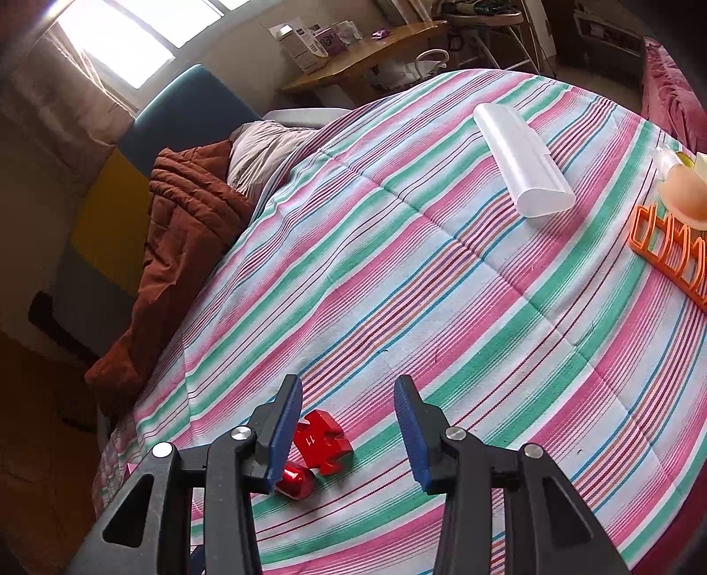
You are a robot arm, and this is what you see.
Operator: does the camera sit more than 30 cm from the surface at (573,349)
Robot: no
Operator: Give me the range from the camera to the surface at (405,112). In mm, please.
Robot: 301 mm
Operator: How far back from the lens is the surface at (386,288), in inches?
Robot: 8.2 in
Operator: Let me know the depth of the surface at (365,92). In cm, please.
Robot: 58.5 cm
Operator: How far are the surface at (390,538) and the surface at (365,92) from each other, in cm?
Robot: 88.4 cm
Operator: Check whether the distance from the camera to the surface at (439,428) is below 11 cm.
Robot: yes
